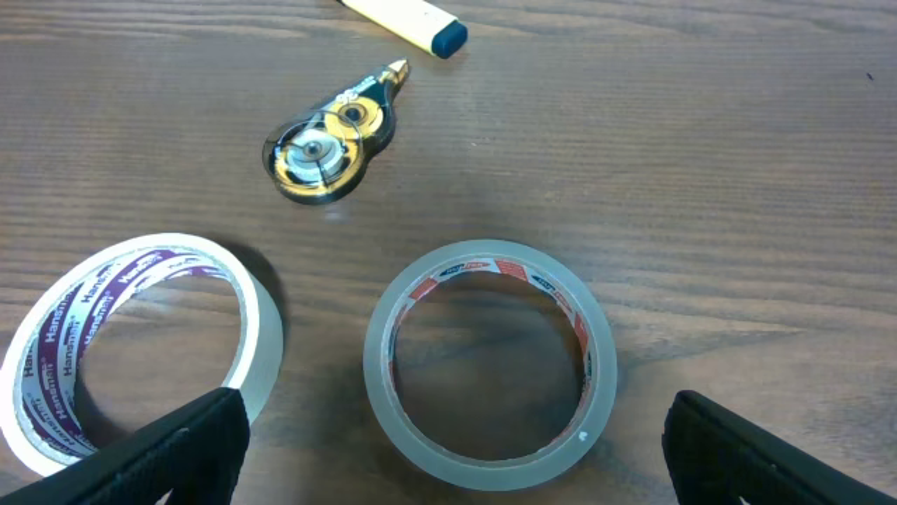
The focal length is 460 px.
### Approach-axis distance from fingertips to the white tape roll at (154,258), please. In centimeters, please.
approximately 10cm

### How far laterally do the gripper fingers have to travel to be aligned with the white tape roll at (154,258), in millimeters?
122mm to the left

